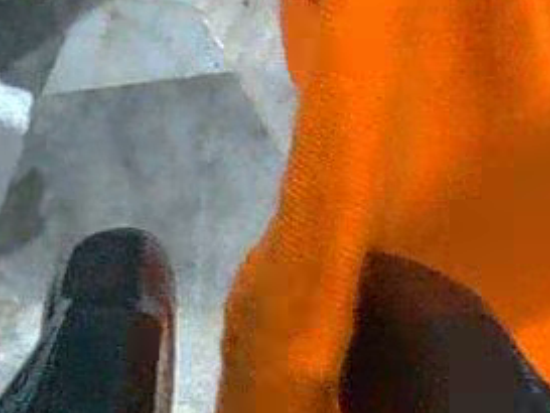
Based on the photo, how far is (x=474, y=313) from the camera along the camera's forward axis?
76 millimetres

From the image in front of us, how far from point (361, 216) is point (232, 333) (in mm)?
18

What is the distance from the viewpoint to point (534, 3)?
0.103 m

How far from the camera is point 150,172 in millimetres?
1042

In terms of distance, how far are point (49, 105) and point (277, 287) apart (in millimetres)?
1116

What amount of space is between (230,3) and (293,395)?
0.987 metres

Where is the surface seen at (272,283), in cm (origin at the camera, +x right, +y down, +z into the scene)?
(0.0, 0.8, 8.0)

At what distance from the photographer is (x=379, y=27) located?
8.3 cm

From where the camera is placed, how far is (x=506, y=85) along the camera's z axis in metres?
0.106

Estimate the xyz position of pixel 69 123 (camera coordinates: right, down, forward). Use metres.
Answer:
(-0.286, -0.114, 1.115)

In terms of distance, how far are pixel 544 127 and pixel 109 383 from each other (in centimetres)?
7.3

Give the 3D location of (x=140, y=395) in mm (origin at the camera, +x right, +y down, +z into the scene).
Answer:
(-11, 15, 64)

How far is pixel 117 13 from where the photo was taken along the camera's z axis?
3.629 feet

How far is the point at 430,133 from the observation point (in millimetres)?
102

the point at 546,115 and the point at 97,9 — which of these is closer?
the point at 546,115

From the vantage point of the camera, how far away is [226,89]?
100.9 centimetres

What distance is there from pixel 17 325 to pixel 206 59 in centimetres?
45.0

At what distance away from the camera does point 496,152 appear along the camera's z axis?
0.362 ft

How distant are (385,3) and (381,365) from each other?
0.036 meters
